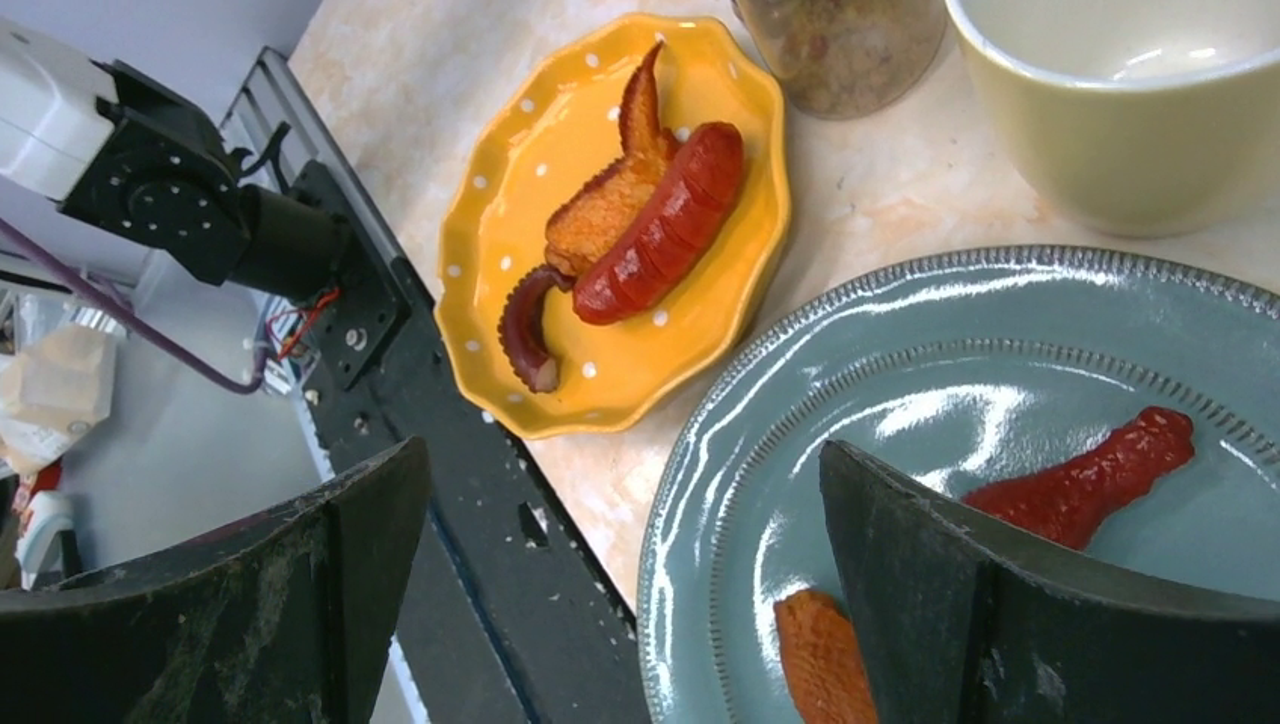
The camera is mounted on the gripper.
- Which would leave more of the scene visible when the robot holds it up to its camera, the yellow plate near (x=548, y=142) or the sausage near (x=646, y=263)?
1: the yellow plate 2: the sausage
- 2
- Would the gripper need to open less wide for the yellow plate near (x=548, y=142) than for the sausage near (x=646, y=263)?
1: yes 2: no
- 2
